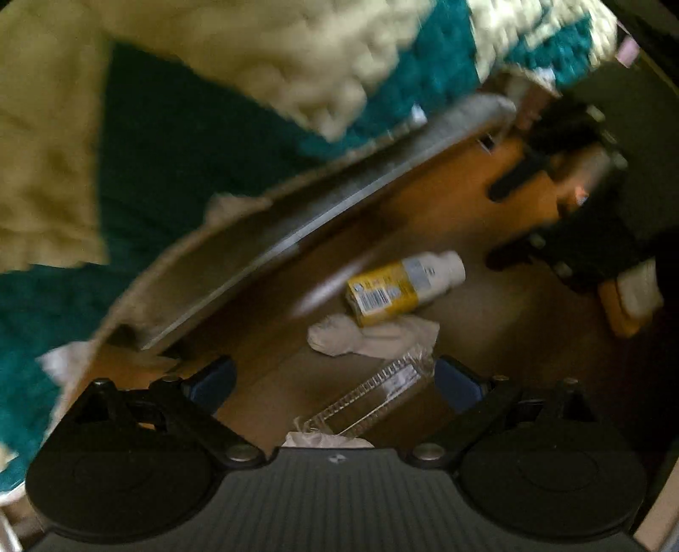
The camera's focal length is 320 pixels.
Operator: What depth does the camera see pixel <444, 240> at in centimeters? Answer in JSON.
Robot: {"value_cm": 40.1}
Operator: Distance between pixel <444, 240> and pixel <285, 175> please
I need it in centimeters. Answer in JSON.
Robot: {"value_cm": 28.2}
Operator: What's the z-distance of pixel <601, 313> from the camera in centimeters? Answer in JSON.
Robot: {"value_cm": 37.5}
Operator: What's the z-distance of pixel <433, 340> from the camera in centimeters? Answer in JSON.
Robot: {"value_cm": 36.0}
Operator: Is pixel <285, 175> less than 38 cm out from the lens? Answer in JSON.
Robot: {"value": true}
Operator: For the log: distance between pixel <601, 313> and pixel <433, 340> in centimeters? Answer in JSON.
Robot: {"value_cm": 30.9}
